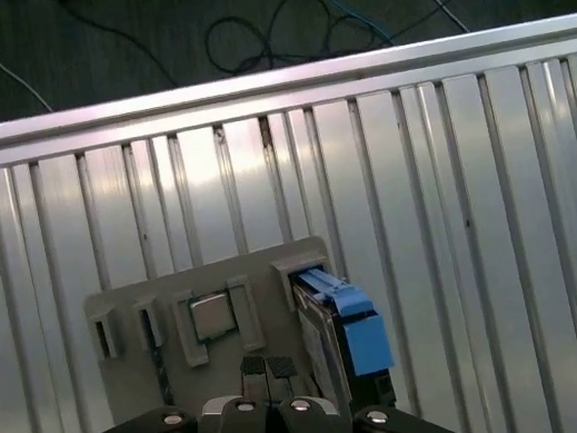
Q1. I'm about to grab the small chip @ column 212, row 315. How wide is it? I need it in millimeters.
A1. I'd estimate 32 mm.

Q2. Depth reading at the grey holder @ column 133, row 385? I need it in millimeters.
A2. 362 mm from the camera.

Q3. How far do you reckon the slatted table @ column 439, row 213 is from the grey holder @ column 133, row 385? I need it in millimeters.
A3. It comes to 300 mm.

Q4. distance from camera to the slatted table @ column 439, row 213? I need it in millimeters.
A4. Close to 386 mm.

